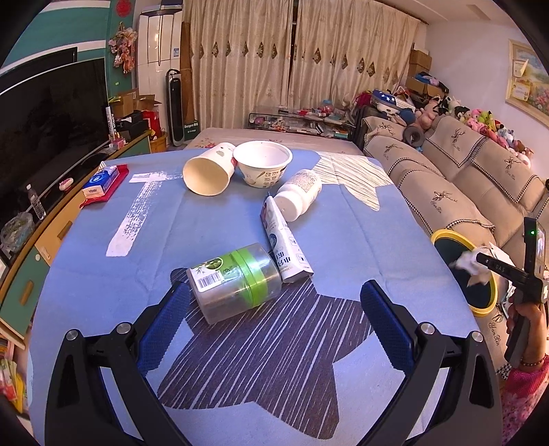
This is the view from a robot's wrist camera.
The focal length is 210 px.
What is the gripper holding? Nothing; its jaws are open
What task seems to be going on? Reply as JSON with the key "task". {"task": "picking up items scattered on a table"}
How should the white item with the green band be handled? Open the jaws wide, grip it gently around its sides and lift it straight up.
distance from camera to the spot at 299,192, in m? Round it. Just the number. 0.27
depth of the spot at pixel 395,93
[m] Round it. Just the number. 1.98
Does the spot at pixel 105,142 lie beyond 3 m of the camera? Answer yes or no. No.
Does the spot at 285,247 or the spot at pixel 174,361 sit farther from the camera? spot at 285,247
